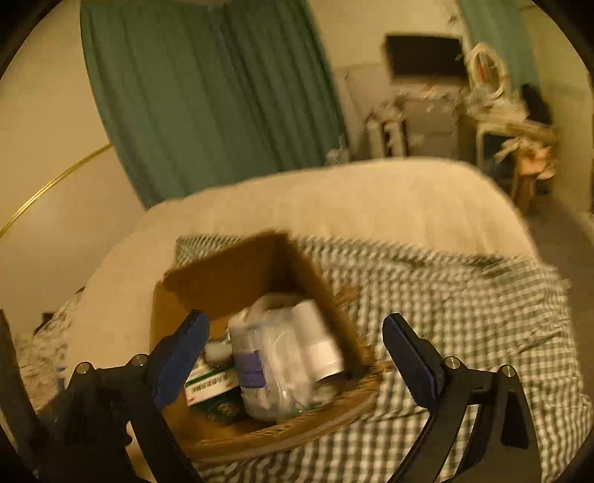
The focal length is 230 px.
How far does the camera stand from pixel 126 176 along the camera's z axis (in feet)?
2.946

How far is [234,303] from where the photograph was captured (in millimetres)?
403

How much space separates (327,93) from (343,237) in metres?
1.993

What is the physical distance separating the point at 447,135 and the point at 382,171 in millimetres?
1465

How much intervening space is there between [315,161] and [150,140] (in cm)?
168.5

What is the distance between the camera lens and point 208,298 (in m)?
0.376

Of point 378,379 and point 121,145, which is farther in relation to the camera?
point 121,145

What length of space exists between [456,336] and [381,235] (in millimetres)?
243

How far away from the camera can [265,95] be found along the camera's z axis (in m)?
1.949

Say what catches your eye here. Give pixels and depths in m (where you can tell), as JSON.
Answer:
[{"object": "white cylinder", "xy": [316, 345], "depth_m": 0.214}, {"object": "box", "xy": [230, 282], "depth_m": 0.374}, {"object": "checked cloth", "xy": [463, 297], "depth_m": 0.302}, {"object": "cluttered desk", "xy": [512, 126]}]

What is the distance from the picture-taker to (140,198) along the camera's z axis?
1022mm

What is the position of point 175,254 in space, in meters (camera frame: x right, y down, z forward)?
(-0.356, 0.015, 0.606)

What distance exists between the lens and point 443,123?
4.372ft

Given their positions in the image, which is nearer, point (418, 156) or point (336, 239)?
point (336, 239)

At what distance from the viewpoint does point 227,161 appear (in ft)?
5.833

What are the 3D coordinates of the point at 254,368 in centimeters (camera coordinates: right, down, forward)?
(-4.2, 12.1, 20.7)

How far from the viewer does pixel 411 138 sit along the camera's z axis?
4.875 ft

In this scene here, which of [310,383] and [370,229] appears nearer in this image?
[310,383]
